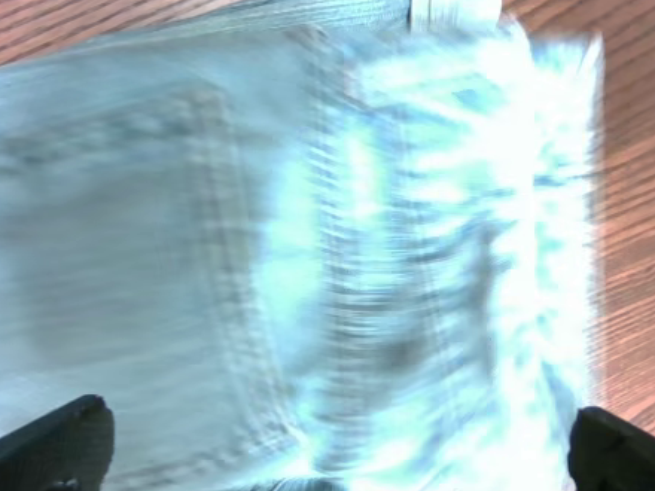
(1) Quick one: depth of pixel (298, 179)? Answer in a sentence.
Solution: I'd say 21.8 centimetres.
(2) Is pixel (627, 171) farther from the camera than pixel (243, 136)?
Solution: yes
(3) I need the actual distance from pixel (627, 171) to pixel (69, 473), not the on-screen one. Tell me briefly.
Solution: Around 27.1 centimetres, point to point.
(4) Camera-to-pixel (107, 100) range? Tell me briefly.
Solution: About 19.5 centimetres from the camera.
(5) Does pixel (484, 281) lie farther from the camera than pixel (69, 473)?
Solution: yes
